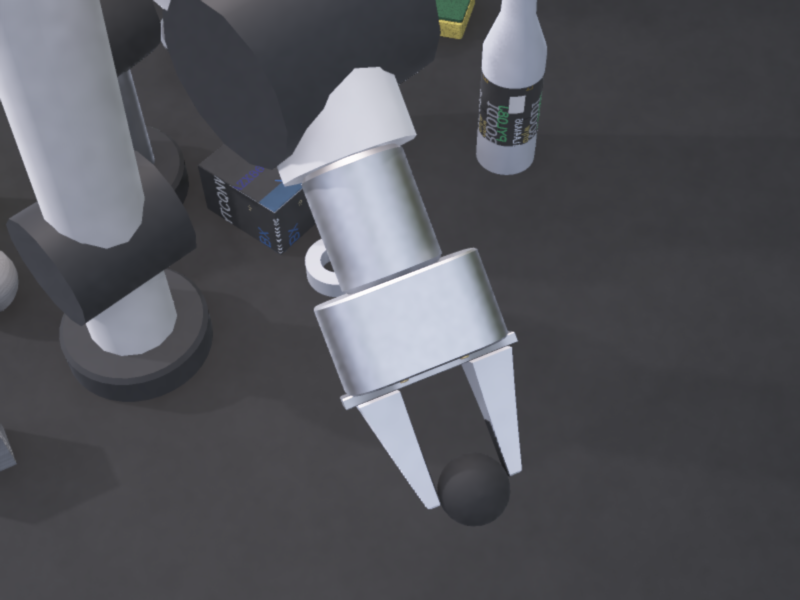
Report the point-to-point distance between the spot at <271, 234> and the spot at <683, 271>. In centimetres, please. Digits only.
39.1

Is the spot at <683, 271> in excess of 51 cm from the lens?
yes

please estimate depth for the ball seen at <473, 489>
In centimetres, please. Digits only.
55.9

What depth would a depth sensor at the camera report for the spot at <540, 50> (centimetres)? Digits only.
97.3

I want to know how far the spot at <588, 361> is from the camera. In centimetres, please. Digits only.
94.2

